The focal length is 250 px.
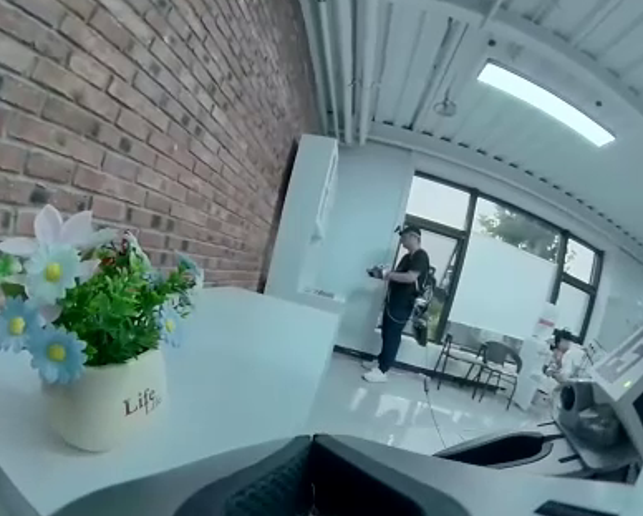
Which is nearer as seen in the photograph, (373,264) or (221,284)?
(221,284)

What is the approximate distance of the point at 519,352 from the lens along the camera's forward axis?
2733 mm

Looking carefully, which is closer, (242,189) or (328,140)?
(242,189)

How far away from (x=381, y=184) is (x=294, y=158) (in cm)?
146.7

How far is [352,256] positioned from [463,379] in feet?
6.876

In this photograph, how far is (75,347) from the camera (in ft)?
0.327

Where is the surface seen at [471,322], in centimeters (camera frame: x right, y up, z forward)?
(203.4, -78.8, 303.8)

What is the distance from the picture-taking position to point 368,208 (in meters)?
3.071

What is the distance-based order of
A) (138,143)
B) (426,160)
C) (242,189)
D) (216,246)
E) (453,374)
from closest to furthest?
1. (138,143)
2. (216,246)
3. (242,189)
4. (453,374)
5. (426,160)

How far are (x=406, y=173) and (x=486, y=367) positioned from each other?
8.435ft

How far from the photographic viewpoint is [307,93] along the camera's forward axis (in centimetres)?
189.5

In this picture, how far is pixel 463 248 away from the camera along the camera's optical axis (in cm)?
320.2

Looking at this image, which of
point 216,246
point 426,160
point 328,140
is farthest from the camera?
point 426,160

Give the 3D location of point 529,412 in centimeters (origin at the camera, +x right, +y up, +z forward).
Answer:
(260.5, -170.5, 218.6)

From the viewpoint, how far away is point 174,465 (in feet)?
0.459

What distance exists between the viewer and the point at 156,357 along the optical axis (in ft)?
0.637

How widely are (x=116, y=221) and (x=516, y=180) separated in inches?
157.74

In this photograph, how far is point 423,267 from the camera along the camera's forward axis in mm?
2403

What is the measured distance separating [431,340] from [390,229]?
5.188ft

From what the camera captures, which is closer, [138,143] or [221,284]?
[138,143]

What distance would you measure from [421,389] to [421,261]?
4.408 feet

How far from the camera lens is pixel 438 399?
7.036 feet

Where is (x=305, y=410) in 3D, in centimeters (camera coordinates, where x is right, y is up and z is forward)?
(-2.0, -20.4, 29.4)
